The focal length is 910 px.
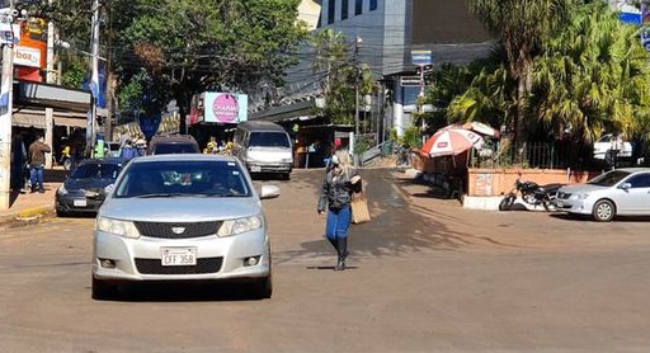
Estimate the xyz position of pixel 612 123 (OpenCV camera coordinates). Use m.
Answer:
(8.98, -1.65, 28.57)

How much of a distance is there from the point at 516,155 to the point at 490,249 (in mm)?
11961

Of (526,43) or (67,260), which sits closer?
(67,260)

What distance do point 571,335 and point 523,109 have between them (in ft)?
70.2

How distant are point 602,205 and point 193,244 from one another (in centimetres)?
1812

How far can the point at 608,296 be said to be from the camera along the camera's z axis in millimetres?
11557

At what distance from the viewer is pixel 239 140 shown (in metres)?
39.5

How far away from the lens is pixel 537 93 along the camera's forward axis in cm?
2947

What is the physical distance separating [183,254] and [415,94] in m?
49.9

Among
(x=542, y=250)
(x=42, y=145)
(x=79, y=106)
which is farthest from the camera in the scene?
(x=79, y=106)

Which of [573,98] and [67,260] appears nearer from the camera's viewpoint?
[67,260]

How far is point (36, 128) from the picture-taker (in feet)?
157

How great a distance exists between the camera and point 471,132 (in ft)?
96.7

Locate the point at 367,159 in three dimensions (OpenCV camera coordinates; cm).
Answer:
(266, -107, 5700)

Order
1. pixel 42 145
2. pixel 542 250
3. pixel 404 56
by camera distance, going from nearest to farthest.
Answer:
pixel 542 250 → pixel 42 145 → pixel 404 56

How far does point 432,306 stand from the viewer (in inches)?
408

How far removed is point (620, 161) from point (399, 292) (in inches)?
899

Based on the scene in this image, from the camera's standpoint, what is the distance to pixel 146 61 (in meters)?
51.6

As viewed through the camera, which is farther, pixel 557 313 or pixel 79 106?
pixel 79 106

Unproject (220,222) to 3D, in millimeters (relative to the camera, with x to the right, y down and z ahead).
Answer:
(-1102, 488, 9543)

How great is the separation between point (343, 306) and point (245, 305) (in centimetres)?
110

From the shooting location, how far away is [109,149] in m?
45.2

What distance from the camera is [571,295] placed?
1159 cm
